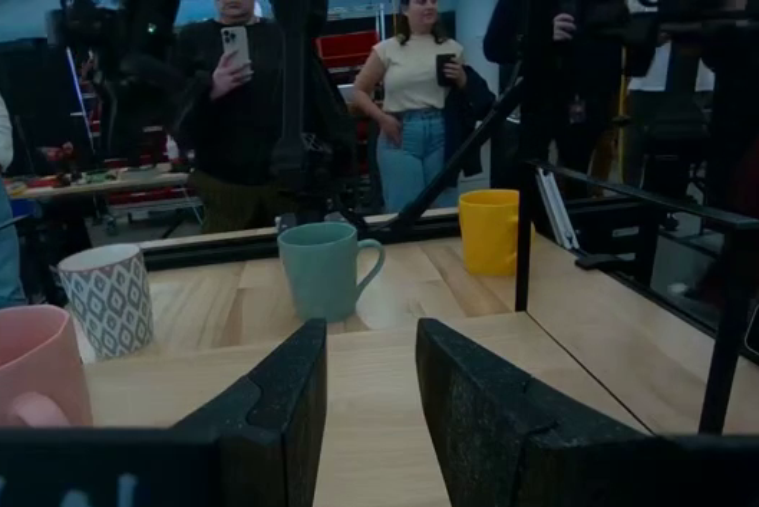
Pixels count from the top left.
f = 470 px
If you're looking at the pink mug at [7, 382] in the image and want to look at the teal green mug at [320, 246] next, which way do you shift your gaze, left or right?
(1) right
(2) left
1
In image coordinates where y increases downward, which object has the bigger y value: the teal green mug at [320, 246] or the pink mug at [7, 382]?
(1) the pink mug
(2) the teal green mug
1
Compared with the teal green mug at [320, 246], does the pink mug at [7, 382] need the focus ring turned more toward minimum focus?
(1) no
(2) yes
2
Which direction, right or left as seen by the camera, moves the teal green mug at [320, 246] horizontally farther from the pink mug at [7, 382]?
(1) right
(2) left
1
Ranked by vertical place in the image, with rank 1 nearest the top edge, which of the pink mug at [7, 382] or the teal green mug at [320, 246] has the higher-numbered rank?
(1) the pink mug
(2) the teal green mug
1
